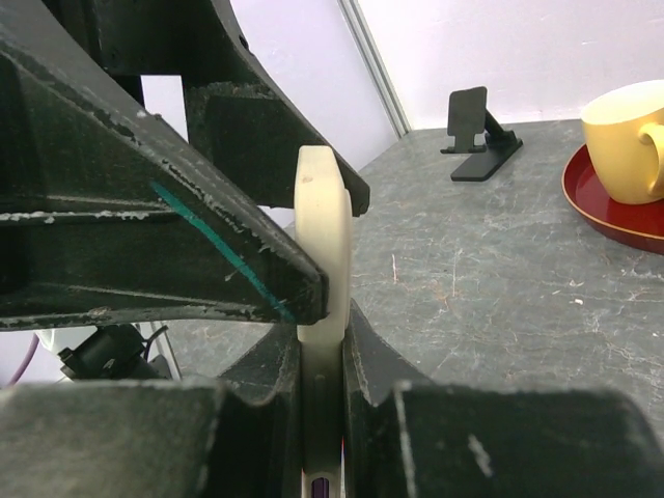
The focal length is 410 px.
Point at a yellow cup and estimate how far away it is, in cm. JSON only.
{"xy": [624, 119], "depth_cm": 37.4}
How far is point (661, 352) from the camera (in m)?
0.30
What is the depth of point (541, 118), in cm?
70.9
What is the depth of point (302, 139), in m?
0.16
